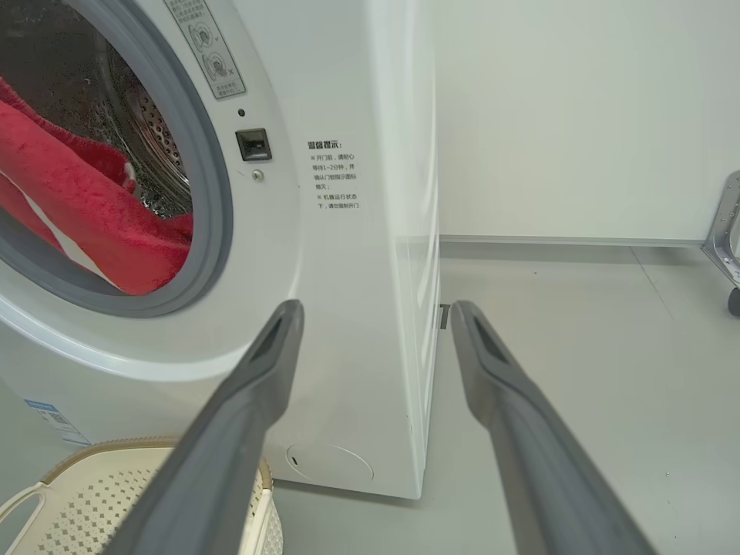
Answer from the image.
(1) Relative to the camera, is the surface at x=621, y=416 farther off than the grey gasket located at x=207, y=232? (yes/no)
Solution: Yes.
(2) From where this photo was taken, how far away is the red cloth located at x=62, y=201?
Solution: 26.9 centimetres.
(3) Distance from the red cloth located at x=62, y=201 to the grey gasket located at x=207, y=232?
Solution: 10.6 centimetres.
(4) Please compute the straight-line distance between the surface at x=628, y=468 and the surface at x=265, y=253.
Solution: 52.5 centimetres.
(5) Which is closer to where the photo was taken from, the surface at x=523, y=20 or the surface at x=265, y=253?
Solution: The surface at x=265, y=253.
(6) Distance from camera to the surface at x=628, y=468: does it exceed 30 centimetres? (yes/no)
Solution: Yes.
